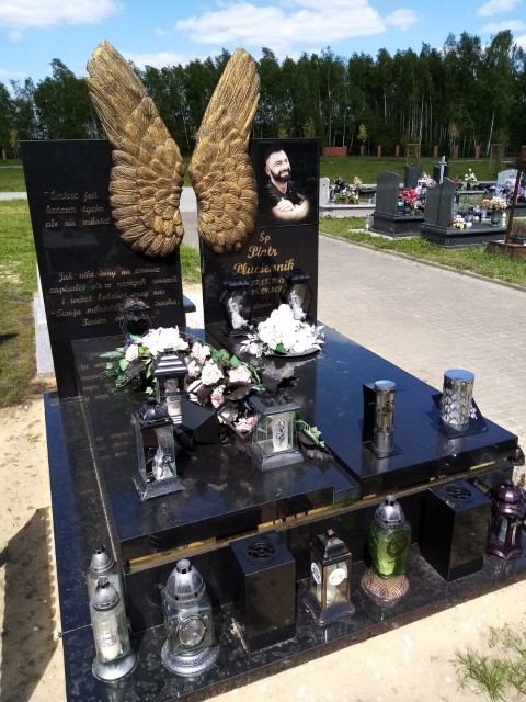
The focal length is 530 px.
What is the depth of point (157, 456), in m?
1.679
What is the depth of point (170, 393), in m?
2.028
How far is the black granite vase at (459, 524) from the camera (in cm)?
185.3
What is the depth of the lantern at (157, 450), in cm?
175.3
